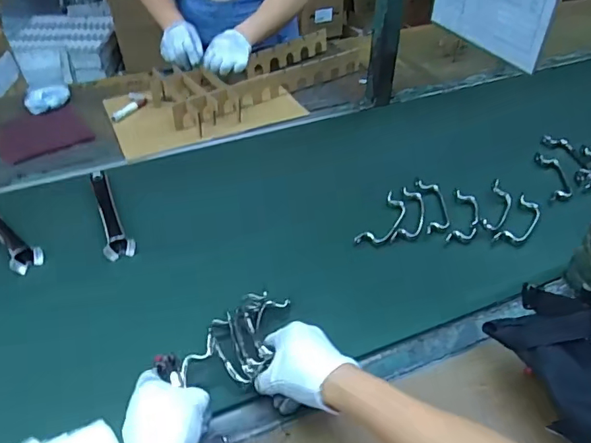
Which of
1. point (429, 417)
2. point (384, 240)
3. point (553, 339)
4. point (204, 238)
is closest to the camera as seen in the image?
point (429, 417)

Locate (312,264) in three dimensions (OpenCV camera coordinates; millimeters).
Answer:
(34, 84, 953)

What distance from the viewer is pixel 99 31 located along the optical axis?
102.24 inches

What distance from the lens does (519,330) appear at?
52.7cm

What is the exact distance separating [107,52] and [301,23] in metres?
1.012

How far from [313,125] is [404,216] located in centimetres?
29.0

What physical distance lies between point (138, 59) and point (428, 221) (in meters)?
2.166

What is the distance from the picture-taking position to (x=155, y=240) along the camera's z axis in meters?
0.990

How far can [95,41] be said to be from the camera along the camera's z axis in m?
2.520

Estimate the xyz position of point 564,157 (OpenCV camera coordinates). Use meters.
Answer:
(0.482, -0.115, 0.867)

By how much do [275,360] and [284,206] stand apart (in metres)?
0.508

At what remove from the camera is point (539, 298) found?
0.556 meters

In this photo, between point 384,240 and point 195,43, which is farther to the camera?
point 195,43

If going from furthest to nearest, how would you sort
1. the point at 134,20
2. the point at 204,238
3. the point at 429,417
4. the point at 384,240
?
the point at 134,20, the point at 204,238, the point at 384,240, the point at 429,417

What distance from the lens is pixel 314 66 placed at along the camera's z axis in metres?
1.040

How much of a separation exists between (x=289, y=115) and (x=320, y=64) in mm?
169

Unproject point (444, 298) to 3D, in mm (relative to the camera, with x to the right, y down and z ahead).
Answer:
(238, 123, 773)

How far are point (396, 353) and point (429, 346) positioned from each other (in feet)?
0.142

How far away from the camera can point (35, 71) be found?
1335mm

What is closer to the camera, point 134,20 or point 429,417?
point 429,417

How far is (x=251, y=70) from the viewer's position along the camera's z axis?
1094 mm

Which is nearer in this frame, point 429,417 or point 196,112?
point 429,417

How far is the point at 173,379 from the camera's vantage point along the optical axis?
0.508 m
